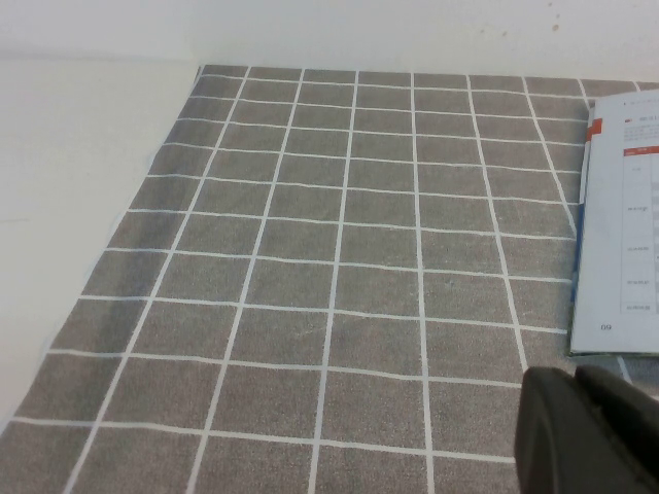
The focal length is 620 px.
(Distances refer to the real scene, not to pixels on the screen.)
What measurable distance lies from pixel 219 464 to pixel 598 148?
37.1cm

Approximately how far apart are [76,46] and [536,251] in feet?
1.540

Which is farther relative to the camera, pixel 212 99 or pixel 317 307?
pixel 212 99

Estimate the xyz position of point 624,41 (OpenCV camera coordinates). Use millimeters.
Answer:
(270, -193, 566)

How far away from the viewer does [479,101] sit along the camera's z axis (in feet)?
1.820

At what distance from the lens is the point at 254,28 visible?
57.9cm

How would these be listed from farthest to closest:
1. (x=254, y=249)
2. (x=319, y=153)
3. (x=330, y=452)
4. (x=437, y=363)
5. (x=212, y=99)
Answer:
(x=212, y=99) > (x=319, y=153) > (x=254, y=249) > (x=437, y=363) > (x=330, y=452)

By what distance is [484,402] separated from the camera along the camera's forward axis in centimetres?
31.4

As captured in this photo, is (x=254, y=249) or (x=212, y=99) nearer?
(x=254, y=249)

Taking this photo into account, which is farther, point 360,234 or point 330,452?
point 360,234

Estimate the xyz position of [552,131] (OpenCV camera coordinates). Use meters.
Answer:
(0.187, -0.103, 0.517)

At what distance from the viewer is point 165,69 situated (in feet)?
1.936

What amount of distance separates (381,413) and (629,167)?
280 millimetres

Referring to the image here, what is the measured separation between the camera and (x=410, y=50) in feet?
1.918

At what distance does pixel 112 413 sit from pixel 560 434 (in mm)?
262

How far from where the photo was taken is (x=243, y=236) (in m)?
0.407

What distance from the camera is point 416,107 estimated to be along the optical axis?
1.785 feet

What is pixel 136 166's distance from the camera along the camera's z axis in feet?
1.528

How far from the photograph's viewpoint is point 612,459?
0.079 m

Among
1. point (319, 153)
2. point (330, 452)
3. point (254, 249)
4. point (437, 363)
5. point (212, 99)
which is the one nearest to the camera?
point (330, 452)

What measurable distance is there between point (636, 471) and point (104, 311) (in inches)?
12.68

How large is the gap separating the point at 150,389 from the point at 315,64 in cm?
38.7

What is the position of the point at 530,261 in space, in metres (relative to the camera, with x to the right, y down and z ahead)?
(0.130, 0.004, 0.394)
